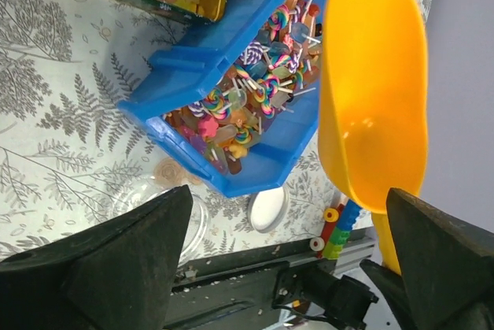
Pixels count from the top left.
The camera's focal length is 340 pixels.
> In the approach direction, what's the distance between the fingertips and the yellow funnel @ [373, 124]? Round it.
5 cm.
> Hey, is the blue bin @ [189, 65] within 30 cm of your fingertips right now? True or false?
True.
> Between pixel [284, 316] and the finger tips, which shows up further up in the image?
The finger tips.
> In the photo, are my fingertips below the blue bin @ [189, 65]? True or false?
True.
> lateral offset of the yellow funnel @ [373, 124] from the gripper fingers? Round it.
Right by 5 cm.
